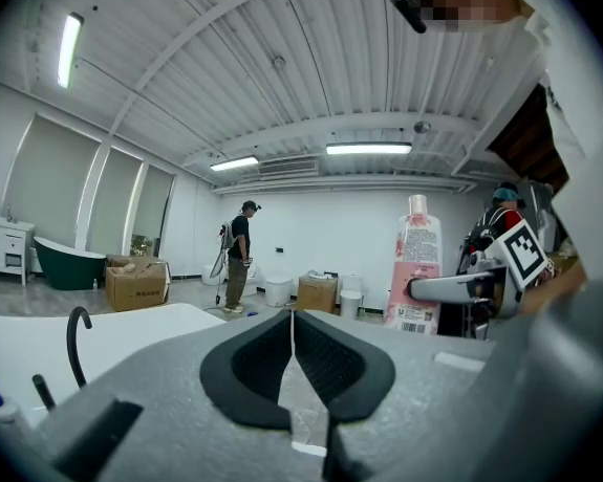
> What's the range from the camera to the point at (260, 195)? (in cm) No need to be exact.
Depth: 411 cm.
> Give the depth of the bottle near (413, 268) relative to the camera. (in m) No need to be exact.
0.18 m, roughly.
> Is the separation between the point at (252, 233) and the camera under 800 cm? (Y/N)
Y.
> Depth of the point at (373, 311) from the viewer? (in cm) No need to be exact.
I'd estimate 300 cm.
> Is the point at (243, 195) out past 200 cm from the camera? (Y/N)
Y.
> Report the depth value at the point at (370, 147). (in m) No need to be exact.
Looks like 1.92 m.
